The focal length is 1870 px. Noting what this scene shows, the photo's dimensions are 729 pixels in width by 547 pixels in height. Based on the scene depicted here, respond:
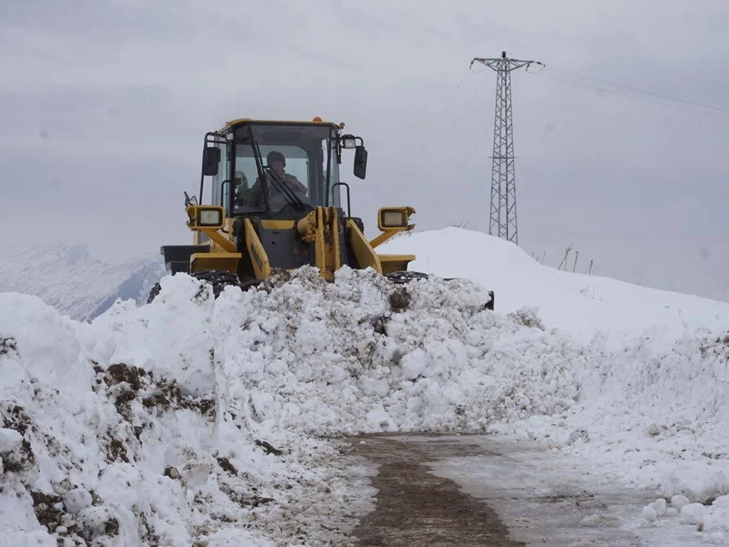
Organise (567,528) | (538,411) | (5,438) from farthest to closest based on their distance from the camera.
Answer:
(538,411), (567,528), (5,438)

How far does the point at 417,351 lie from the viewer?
712 inches

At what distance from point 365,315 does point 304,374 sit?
1.40 m

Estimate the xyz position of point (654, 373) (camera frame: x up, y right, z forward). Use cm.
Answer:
(-83, 243, 1567)

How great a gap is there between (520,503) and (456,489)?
836 millimetres

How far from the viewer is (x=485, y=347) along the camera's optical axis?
19.1 metres

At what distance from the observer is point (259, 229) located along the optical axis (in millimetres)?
22128

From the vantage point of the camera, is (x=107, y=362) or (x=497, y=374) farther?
(x=497, y=374)

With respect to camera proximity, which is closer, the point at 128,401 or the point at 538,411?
the point at 128,401

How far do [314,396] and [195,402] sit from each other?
5.57 m

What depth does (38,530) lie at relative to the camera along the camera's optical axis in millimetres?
6941

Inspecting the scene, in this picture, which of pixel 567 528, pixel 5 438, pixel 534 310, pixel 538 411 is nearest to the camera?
pixel 5 438

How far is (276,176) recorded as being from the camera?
23034mm

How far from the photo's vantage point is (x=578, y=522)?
9935 mm

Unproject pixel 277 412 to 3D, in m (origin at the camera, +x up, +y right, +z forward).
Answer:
(-1.19, -0.75, 16.02)

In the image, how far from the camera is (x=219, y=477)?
1096 cm

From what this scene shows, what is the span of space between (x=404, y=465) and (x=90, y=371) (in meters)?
4.33

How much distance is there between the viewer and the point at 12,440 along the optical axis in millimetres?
7242

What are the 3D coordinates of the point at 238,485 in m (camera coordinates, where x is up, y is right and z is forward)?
(-1.26, -0.75, 11.17)

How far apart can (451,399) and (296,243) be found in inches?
209

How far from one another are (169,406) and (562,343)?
29.7 feet

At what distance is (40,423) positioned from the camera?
8.04m

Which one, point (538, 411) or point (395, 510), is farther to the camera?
point (538, 411)
